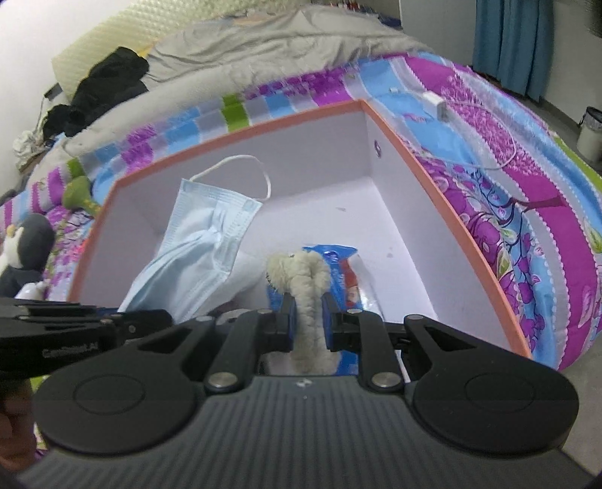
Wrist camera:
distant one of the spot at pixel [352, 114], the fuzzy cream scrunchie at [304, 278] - The spot at pixel [352, 114].
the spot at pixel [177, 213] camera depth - 24.0 cm.
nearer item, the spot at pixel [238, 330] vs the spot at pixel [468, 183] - The spot at pixel [238, 330].
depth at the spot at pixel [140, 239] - 34.8 cm.
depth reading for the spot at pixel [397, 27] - 132.9 cm.
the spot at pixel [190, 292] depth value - 19.5 cm.
